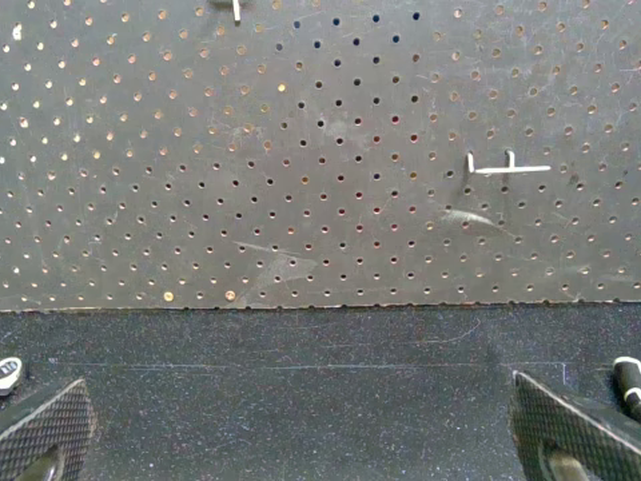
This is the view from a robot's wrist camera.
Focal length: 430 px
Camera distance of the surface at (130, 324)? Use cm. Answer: around 34.5 cm
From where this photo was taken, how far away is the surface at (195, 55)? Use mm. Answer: around 292 mm
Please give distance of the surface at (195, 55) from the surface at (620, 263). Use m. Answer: around 0.343 m
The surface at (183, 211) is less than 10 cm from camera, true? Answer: no
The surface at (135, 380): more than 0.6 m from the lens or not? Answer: no
